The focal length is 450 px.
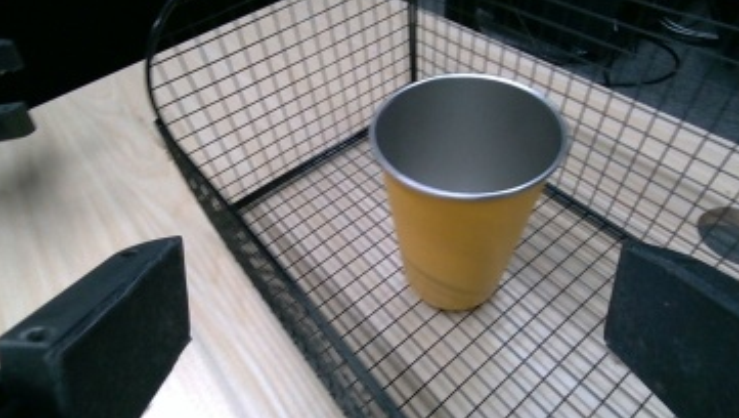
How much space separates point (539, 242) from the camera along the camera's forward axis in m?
0.301

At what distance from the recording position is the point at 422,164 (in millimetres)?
261

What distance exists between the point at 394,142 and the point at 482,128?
0.051 metres

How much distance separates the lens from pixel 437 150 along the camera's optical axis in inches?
10.17

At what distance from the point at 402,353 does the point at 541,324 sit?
0.273ft

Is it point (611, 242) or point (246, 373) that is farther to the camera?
point (611, 242)

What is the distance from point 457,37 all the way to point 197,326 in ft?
1.257

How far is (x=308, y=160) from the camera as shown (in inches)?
14.52

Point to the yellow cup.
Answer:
(467, 193)

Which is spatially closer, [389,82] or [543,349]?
[543,349]

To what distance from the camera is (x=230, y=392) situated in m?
0.251

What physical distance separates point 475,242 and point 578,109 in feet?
0.813

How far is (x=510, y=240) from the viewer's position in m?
0.212

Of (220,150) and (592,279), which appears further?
(220,150)

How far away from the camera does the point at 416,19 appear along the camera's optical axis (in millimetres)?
343

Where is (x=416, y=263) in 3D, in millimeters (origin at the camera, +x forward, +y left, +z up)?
(236, -25, -29)

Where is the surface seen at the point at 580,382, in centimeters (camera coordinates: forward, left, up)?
(23.8, -11.2, -9.2)

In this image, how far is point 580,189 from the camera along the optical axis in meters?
0.327
